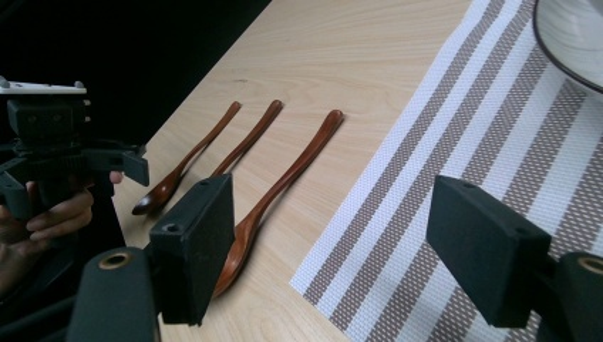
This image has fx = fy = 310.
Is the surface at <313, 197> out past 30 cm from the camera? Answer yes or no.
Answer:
no
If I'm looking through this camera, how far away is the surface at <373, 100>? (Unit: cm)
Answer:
24.2 cm
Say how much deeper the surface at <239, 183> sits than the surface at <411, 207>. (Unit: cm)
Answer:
12.2 cm
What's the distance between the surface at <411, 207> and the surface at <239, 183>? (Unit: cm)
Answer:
16.9 cm
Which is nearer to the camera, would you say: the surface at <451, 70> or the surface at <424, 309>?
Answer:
the surface at <424, 309>
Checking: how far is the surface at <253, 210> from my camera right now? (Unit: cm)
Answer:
23.0 cm
